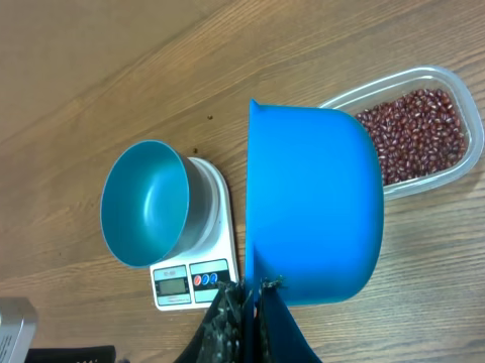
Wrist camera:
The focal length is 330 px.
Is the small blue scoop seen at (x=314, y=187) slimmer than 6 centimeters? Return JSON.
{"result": true}
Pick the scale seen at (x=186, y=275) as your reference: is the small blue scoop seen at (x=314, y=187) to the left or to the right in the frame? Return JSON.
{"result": "right"}
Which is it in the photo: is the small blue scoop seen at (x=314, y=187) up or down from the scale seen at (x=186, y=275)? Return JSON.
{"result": "up"}
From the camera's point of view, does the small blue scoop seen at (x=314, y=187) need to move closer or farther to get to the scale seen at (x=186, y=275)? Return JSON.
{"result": "farther"}
